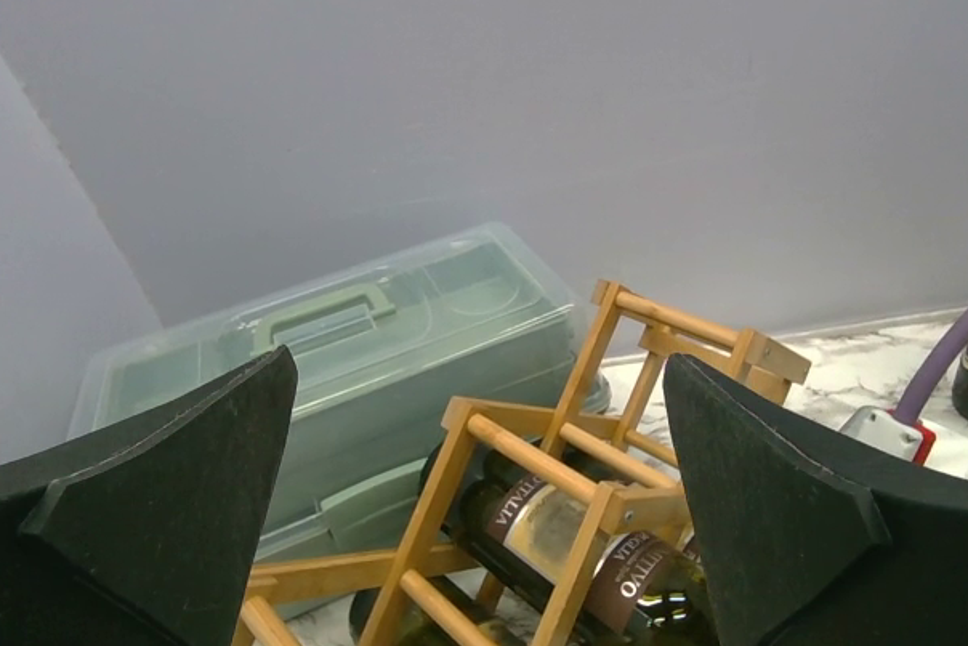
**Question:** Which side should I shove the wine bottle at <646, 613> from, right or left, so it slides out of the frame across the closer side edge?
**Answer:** left

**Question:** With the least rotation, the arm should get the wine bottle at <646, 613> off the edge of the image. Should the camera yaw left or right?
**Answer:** left

